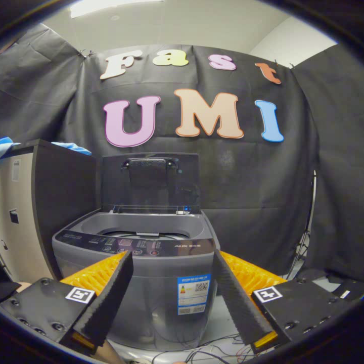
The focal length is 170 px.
I'd like the distance from the camera to the spot at column 71, row 181. Give it in cm. Roughly is fine.
about 45 centimeters
Which one is closer up, the spot at column 112, row 203 or the spot at column 106, row 276?
the spot at column 106, row 276
Is the spot at column 71, row 160 less than 30 centimeters away from where the picture was taken? Return a boolean.
false
Which object, the spot at column 245, row 293 or the spot at column 110, row 138, has more distance to the camera?
the spot at column 110, row 138
